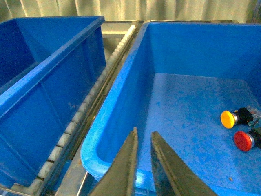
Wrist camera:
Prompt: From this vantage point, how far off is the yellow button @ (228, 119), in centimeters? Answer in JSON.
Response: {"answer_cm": 35.8}

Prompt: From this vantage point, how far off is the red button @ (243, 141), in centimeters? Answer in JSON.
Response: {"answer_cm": 31.4}

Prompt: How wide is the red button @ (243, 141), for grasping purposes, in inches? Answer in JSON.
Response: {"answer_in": 1.2}

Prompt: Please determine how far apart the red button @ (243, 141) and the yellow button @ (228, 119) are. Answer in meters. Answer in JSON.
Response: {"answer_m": 0.058}

